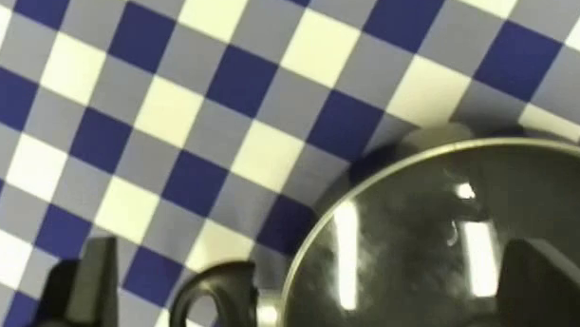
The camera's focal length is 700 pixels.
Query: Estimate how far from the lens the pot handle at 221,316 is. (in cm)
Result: approx. 44.8 cm
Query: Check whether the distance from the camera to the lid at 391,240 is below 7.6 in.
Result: no
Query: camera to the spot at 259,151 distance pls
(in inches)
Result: approx. 20.6 in
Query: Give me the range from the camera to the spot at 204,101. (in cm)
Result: approx. 51.6 cm
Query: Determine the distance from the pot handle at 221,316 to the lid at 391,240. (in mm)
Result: approx. 118 mm
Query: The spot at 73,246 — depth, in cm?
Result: approx. 55.0 cm
